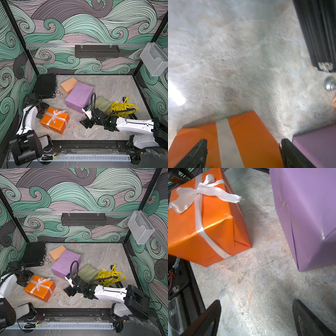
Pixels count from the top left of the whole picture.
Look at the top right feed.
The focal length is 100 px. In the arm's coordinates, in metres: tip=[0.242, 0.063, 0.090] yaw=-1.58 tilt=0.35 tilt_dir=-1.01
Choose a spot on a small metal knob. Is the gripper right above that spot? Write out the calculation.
Small metal knob: pixel (331, 86)
Where the gripper would land: (230, 105)
Offset right in the picture ≈ 0.224 m
Offset up in the picture ≈ 0.017 m
Picture right, in the arm's axes = (cos(yaw), sin(yaw)) = (cos(-1.58), sin(-1.58)) = (-0.009, -1.000)
Picture up, in the arm's axes = (-sin(yaw), cos(yaw)) = (1.000, -0.009)
Move = offset right * picture right + offset up * picture up = 0.224 * (-0.009, -1.000) + 0.017 * (1.000, -0.009) = (0.015, -0.224) m
New position = tip + move = (0.242, 0.063) + (0.015, -0.224) = (0.257, -0.161) m
Distance to move = sqrt(0.015^2 + (-0.224)^2) = 0.225 m
Lined up (within 0.02 m)? 0.225 >= 0.02, so no
